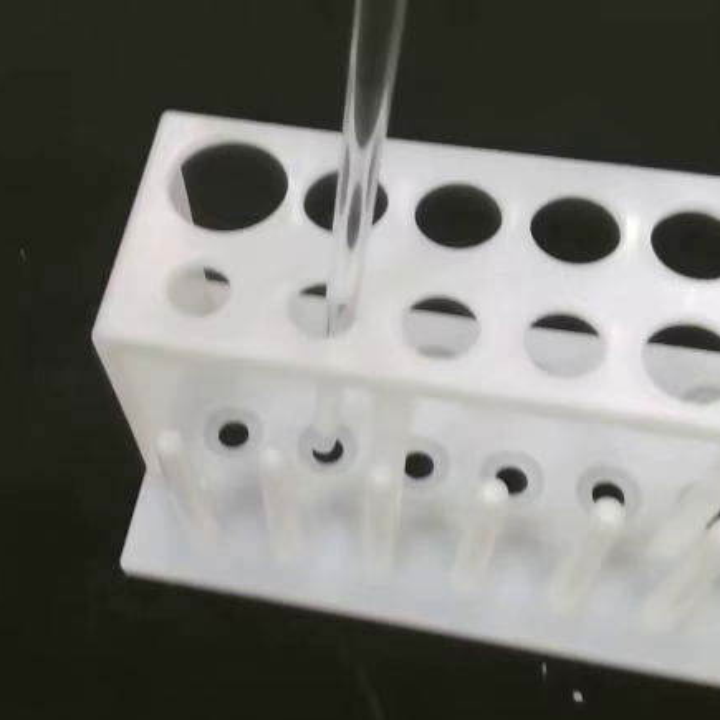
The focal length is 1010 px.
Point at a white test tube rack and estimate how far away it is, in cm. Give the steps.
Location: (586, 487)
Edge pixels: (438, 631), (496, 153)
Apparent size = sqrt((496 - 438)^2 + (631 - 153)^2) = 482 px
True size: about 13.3 cm
Depth = focal length * true size / apparent size = 1010 * 13.3 / 482 = 27.9 cm
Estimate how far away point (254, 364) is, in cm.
23.6
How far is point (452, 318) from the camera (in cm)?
33.6
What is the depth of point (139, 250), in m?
0.250
